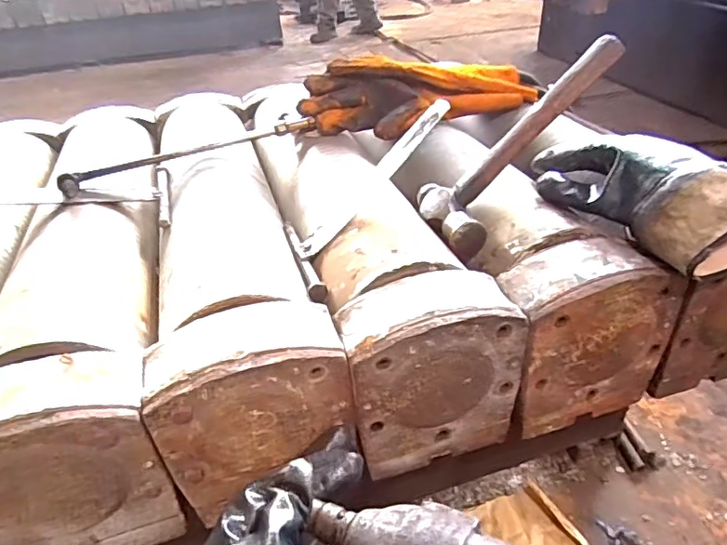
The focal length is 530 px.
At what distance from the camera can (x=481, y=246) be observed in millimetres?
547

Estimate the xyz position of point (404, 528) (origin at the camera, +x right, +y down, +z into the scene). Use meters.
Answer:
(0.024, 0.148, 0.304)

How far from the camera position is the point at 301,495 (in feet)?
1.137

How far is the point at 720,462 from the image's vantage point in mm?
1005

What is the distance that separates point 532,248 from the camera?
51.5 cm

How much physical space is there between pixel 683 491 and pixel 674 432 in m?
0.130

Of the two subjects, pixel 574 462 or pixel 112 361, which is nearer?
pixel 112 361

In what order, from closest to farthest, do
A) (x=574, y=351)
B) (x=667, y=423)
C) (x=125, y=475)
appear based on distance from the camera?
(x=125, y=475) < (x=574, y=351) < (x=667, y=423)

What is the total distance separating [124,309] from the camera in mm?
509

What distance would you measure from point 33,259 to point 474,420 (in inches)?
18.55

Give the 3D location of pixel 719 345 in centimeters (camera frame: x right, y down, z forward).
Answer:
(37.2, 7.6, 55.0)

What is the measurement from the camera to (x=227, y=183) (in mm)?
664

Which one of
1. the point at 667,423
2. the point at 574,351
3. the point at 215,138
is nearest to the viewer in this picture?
the point at 574,351

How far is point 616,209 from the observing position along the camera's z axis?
511mm

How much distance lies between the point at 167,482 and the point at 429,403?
23.0 cm

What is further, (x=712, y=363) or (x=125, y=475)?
(x=712, y=363)

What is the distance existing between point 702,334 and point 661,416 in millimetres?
665

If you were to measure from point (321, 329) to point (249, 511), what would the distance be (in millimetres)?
156

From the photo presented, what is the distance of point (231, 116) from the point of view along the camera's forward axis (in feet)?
3.113

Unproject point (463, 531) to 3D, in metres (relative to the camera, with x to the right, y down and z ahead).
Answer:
(0.057, 0.148, 0.301)

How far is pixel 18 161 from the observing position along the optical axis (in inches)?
33.38

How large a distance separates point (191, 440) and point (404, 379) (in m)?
0.178
